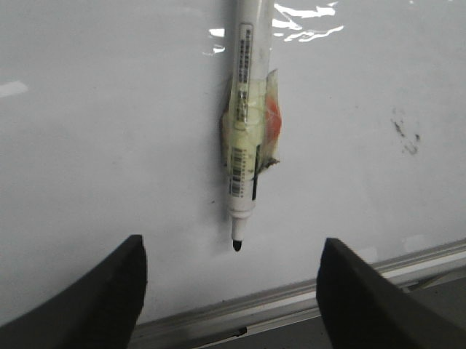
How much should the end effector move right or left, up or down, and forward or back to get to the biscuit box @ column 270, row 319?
I can't find the biscuit box in this picture.
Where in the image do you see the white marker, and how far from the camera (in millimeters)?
column 247, row 131, 156 mm
